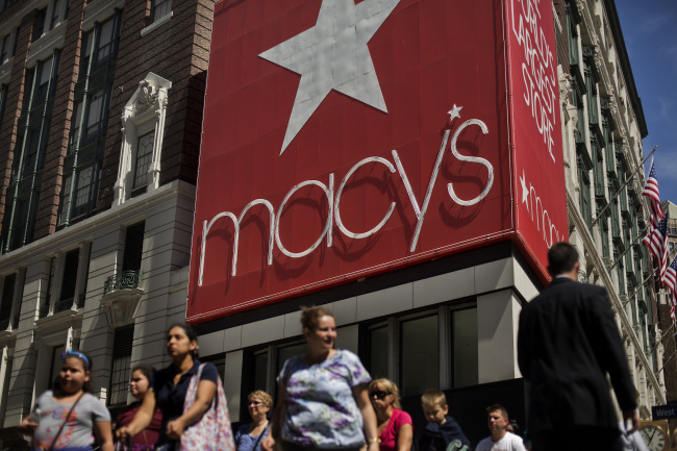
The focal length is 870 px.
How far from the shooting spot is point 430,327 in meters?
22.4

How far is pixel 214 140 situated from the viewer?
1168 inches

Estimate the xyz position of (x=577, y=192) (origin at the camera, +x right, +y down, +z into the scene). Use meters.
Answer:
(9.48, -1.32, 34.66)

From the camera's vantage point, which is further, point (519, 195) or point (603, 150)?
point (603, 150)

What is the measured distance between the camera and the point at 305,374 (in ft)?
23.0

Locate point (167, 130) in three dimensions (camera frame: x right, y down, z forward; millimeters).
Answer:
(-6339, -3507, 32344)

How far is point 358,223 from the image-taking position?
23.9 meters

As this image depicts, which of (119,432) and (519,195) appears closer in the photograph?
(119,432)

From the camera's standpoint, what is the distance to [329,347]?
23.2 feet

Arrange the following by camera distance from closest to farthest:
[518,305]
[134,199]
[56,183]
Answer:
[518,305]
[134,199]
[56,183]

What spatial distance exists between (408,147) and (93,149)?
58.1 feet

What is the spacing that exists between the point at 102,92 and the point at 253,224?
14123mm

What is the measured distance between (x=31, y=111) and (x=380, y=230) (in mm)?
24718

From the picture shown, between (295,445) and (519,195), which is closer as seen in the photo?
(295,445)

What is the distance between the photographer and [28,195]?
3966cm

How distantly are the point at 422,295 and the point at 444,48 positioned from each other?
687 centimetres

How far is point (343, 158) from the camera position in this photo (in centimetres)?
2503

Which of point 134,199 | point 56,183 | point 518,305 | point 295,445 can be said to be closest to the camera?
point 295,445

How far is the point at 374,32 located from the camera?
2570 cm

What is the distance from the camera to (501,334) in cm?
2039

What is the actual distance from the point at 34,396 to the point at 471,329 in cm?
1994

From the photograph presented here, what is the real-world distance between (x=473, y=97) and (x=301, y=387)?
16920 mm

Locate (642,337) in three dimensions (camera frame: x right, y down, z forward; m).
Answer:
(17.49, 6.48, 50.38)
